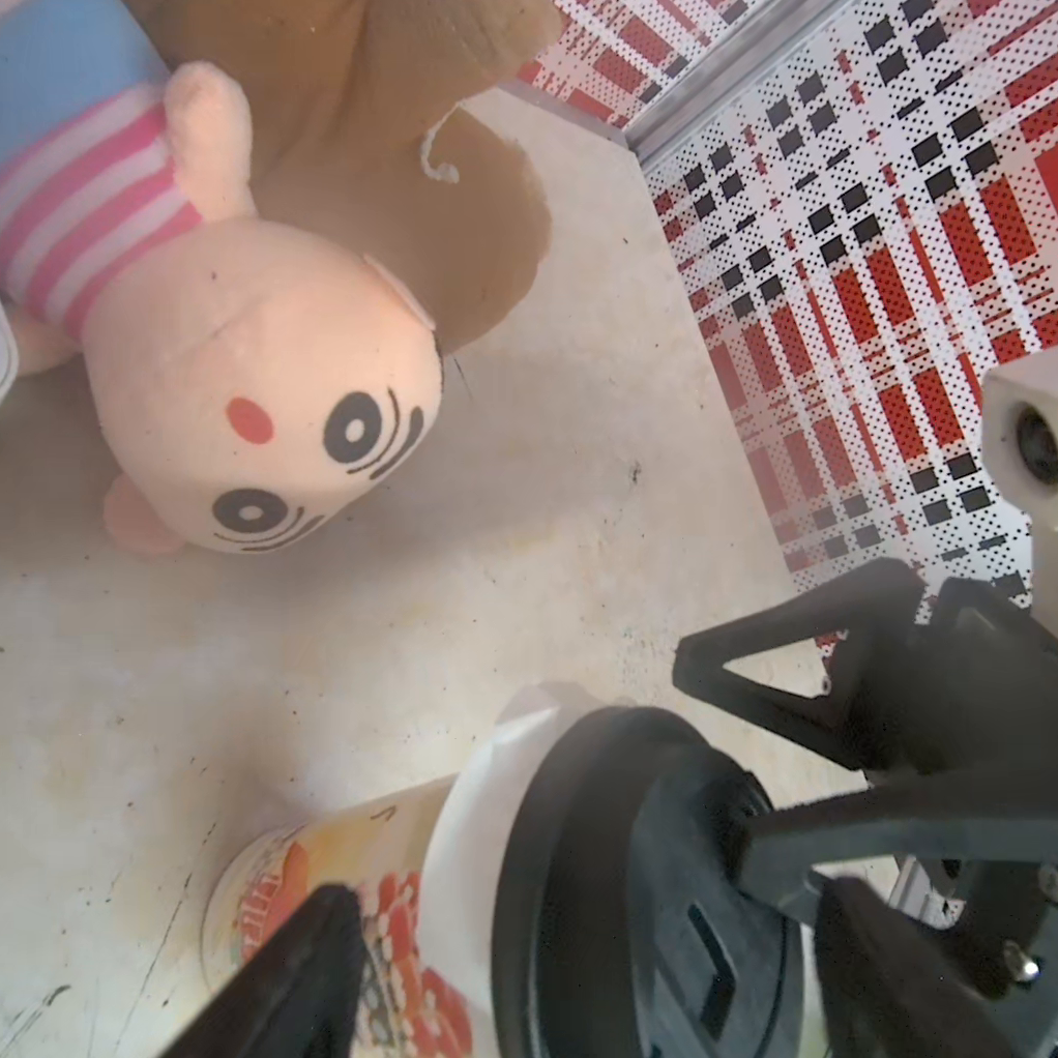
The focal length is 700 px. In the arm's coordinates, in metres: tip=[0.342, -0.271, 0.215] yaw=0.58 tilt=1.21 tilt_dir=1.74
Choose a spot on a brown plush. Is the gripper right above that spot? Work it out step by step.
Brown plush: pixel (352, 33)
Spot straight below the gripper: (103, 956)
Gap right in the image ~ -0.045 m (measured in the arm's xy plane; from this camera angle, the point appears right of the landing spot)
Gap up in the image ~ 0.265 m
Image right, in the arm's axes = (cos(yaw), sin(yaw)) = (cos(0.58), sin(0.58)) = (0.836, 0.548)
Image up, in the arm's axes = (-sin(yaw), cos(yaw)) = (-0.548, 0.836)
Move = gap right * image right + gap up * image up = -0.045 * (0.836, 0.548) + 0.265 * (-0.548, 0.836) = (-0.183, 0.197) m
Goal = tip + move = (0.342, -0.271) + (-0.183, 0.197) = (0.159, -0.074) m
Length of the move = sqrt((-0.183)**2 + 0.197**2) = 0.269 m
Lined up (within 0.02 m)? 0.269 >= 0.02, so no
